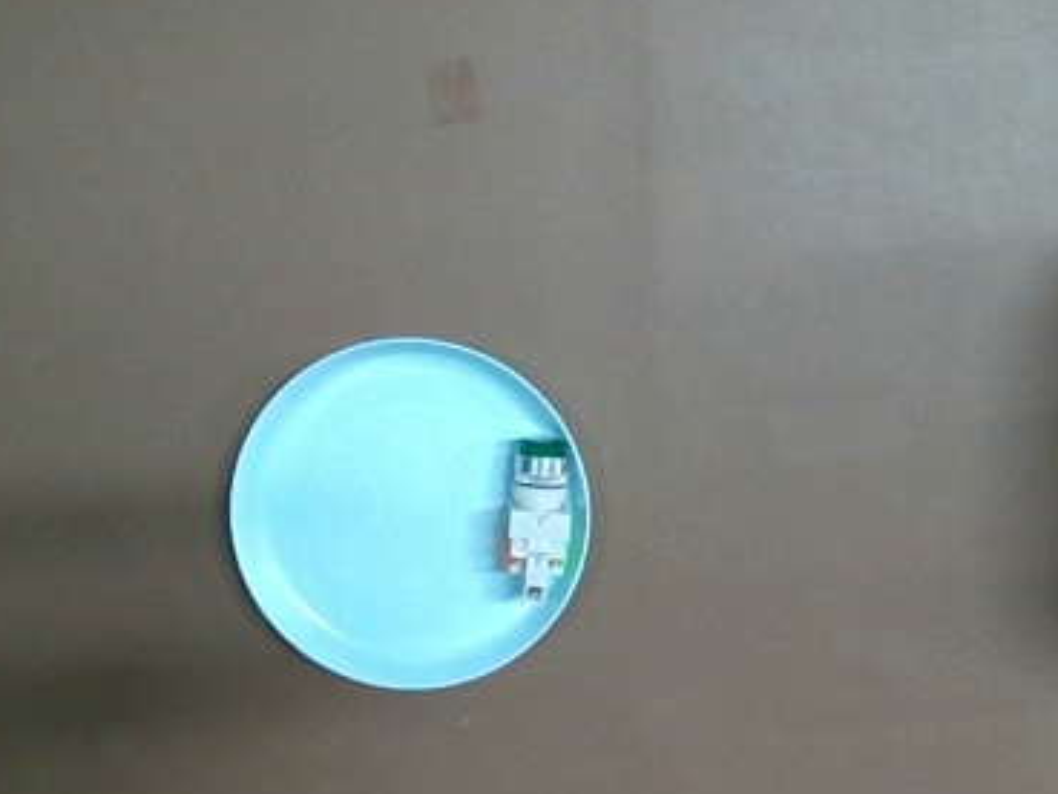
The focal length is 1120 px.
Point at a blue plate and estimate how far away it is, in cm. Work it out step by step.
Position in the image: (372, 476)
Edges: (285, 388), (535, 638)
Span in the image = √((535 - 285)² + (638 - 388)²) = 354 px
True span ≈ 18.3 cm
Depth = focal length × true span / span in the image = 1120 × 18.3 / 354 = 57.9 cm
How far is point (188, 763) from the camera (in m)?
0.611
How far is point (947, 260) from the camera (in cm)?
56.9
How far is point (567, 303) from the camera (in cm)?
57.0
